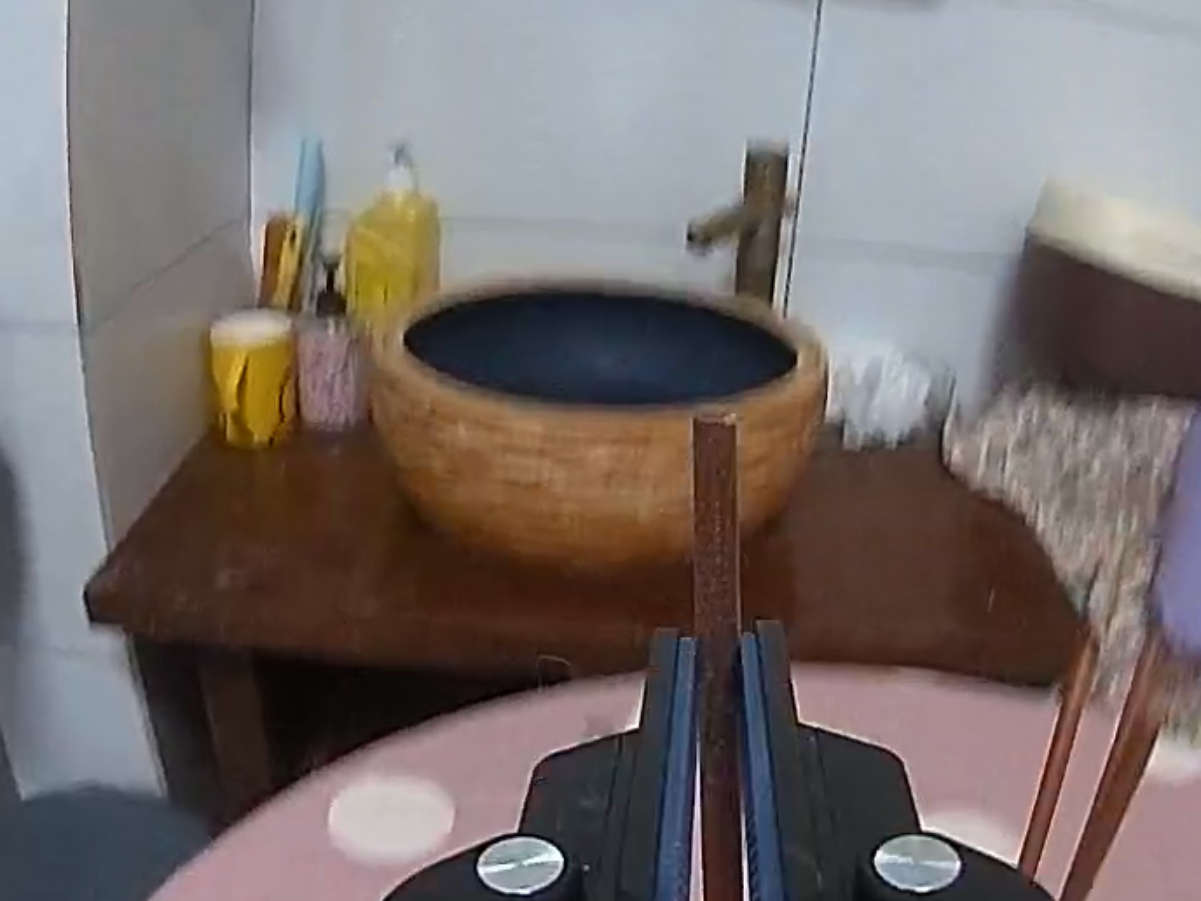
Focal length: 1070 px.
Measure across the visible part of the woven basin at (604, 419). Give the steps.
True size ≈ 34.9 cm
Edges: (367, 407), (812, 448)
Apparent size = sqrt((812 - 367)^2 + (448 - 407)^2) = 447 px
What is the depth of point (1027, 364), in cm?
117.7
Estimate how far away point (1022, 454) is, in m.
1.039
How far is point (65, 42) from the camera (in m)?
0.630
